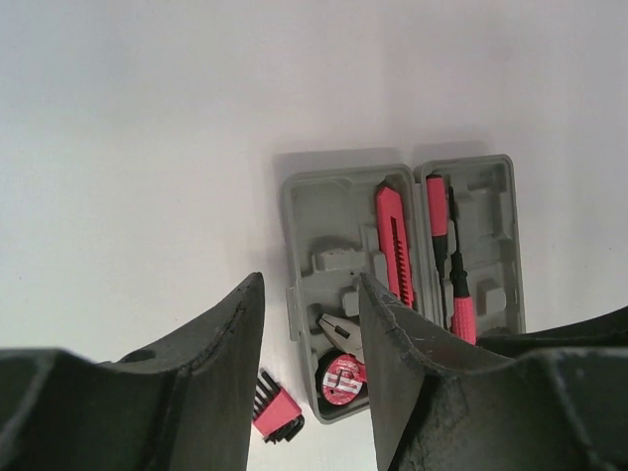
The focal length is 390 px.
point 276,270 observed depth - 12.2 in
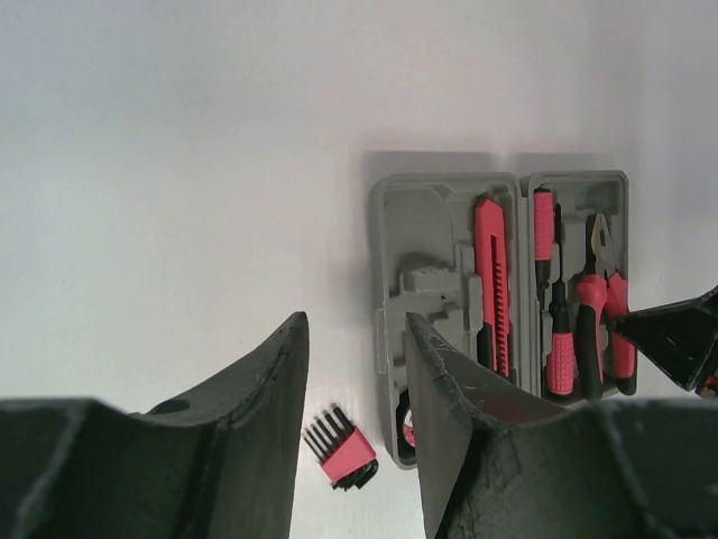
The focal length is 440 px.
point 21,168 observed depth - 8.4 in
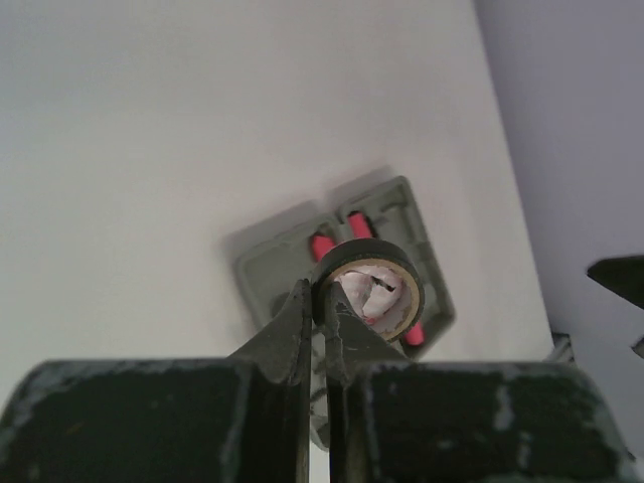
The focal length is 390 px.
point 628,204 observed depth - 25.1 in
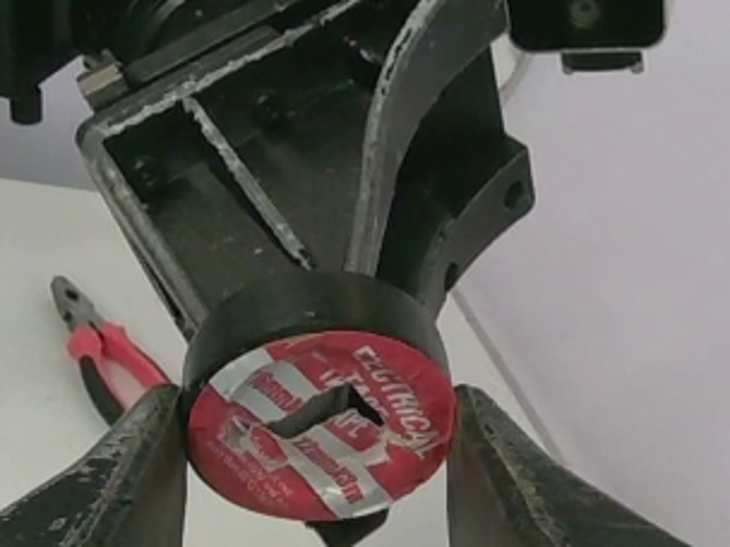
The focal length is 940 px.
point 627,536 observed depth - 3.5 in
